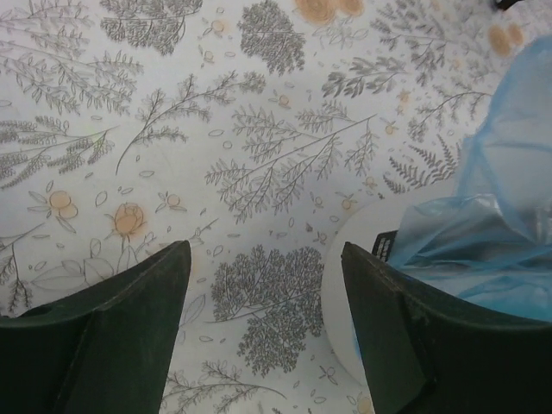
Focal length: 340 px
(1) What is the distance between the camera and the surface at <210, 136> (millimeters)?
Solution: 235 millimeters
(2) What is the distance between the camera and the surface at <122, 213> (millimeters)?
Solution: 206 millimeters
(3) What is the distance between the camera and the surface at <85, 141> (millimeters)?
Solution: 203 millimeters
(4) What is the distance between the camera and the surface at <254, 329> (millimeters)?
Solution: 230 millimeters
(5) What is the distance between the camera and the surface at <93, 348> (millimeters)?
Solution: 70 millimeters
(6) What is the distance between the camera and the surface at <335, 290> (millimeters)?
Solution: 260 millimeters
